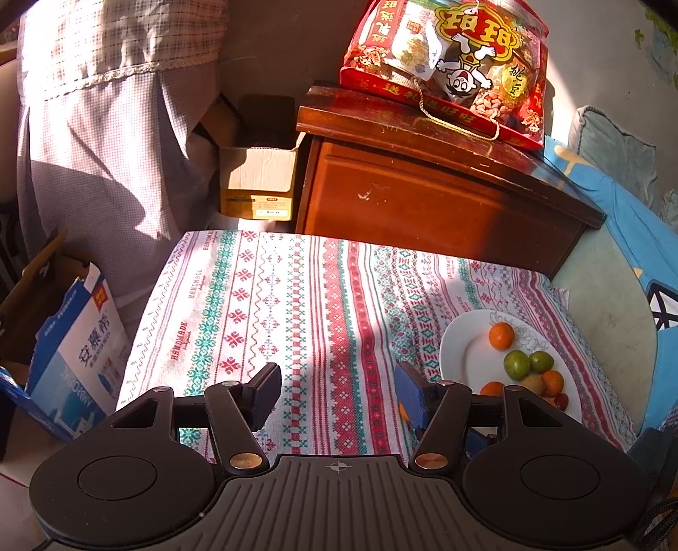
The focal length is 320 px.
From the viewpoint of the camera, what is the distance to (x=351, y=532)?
0.040 m

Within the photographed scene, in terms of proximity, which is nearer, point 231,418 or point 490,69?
point 231,418

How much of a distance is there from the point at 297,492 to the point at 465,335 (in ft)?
1.039

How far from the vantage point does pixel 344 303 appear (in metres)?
0.340

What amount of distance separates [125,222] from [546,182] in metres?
0.628

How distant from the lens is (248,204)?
0.525m

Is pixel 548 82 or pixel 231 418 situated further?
pixel 548 82

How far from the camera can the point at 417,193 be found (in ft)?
1.241

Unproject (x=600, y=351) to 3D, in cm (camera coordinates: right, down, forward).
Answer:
(40.9, 9.2, 36.7)

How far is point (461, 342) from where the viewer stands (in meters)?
0.322

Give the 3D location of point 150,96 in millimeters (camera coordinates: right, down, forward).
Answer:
(-251, -259, 303)

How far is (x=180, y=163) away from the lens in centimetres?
40.7

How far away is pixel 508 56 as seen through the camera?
0.374m

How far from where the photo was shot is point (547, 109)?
1.989ft

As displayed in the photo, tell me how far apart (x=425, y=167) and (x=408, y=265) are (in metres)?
0.130

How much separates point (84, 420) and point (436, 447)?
1.791ft

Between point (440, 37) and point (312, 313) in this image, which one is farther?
point (440, 37)

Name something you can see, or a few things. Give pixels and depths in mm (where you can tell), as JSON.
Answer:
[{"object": "red snack bag", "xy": [449, 68], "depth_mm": 408}, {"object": "plate", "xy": [462, 352], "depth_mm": 314}, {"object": "cardboard box", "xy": [256, 182], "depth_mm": 482}, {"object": "blue cushion", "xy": [627, 221]}, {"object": "blue-white carton", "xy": [80, 352], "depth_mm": 345}]
